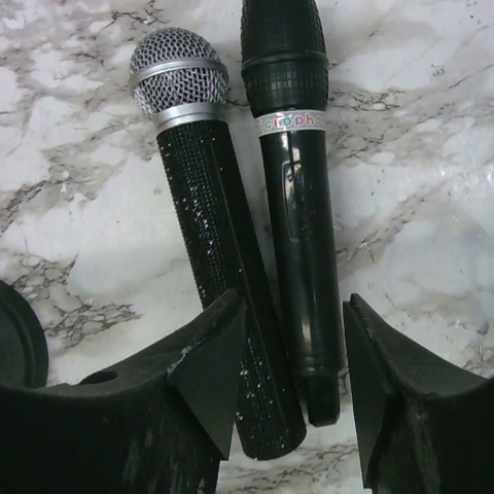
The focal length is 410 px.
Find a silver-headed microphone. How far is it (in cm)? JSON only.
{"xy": [178, 81], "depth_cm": 19.4}
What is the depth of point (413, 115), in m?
0.225
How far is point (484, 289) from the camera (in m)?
0.229
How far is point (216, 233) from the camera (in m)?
0.208
